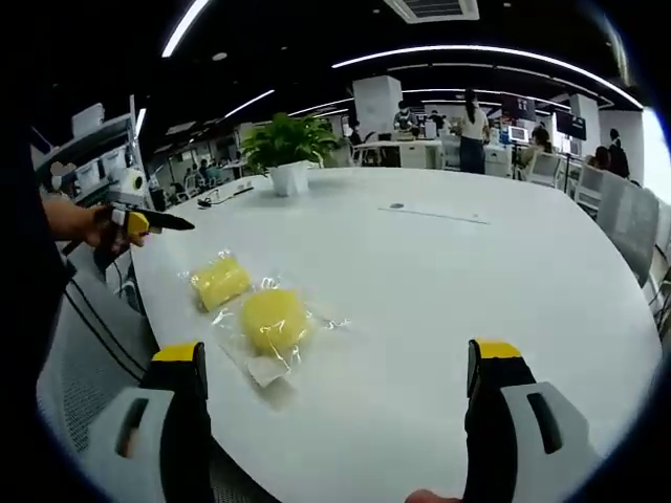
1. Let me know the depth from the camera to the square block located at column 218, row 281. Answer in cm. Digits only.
30.7
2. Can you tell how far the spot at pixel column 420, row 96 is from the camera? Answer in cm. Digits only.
499.9
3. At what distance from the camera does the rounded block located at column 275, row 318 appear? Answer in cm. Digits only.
22.2
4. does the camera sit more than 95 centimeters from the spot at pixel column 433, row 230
No.
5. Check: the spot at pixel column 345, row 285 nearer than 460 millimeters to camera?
Yes.
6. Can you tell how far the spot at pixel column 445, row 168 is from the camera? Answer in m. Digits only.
2.753
